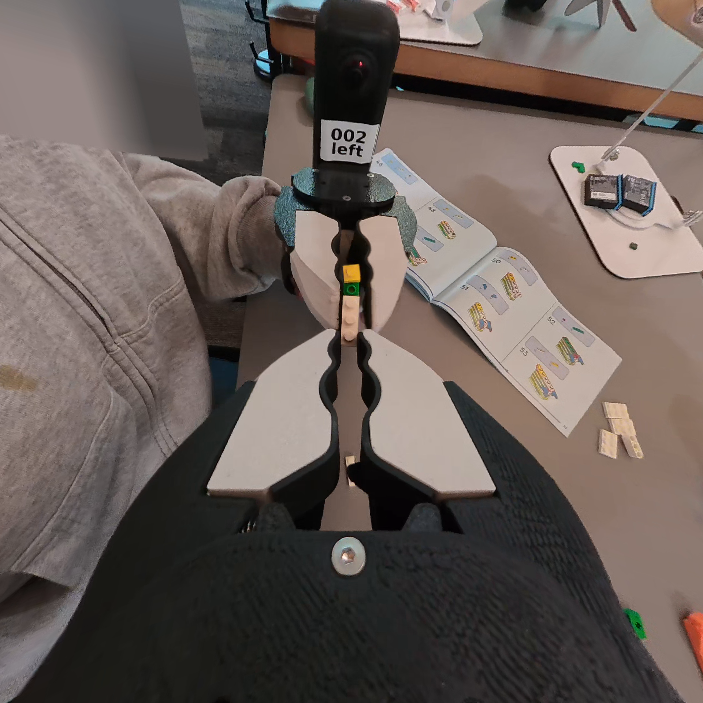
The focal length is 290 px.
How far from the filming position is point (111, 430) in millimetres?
183

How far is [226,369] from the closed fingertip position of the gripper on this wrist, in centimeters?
33.2

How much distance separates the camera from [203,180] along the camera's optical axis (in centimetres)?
28.5

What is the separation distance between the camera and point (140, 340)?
219mm

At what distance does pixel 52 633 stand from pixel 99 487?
0.118m

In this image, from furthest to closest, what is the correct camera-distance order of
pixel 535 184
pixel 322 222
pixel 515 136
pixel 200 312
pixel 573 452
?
pixel 200 312 → pixel 515 136 → pixel 535 184 → pixel 573 452 → pixel 322 222

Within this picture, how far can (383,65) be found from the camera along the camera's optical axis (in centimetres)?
16.3

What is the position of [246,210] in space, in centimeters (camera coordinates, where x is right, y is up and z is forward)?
(-9.1, 12.3, 25.6)

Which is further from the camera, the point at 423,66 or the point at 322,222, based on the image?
the point at 423,66

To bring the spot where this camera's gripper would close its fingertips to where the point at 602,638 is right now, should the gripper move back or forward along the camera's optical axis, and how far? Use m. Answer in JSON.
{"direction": "back", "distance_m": 0.102}

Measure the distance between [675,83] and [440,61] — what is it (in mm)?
272

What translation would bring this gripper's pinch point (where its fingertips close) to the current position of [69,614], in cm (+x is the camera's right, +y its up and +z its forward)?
(-18.4, -17.9, 4.8)

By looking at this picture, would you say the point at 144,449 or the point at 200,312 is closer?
the point at 144,449

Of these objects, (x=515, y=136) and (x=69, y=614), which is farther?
(x=515, y=136)

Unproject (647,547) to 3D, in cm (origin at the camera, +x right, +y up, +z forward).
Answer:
(27.1, -17.9, 27.1)

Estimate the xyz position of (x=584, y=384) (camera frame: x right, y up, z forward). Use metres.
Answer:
(0.251, -0.036, 0.318)

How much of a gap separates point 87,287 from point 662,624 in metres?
0.511

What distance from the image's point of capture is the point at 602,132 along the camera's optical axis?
0.470 m

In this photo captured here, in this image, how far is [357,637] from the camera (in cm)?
4.1

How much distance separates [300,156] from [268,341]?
252 millimetres

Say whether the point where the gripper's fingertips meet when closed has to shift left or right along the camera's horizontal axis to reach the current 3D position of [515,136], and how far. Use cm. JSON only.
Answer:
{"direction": "right", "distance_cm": 24.5}

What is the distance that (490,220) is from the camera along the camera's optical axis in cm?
37.9

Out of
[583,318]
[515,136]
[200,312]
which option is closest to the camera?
[583,318]

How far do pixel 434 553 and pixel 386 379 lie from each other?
0.053 meters

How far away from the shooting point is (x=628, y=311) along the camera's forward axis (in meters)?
0.359

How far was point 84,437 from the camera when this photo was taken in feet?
0.540
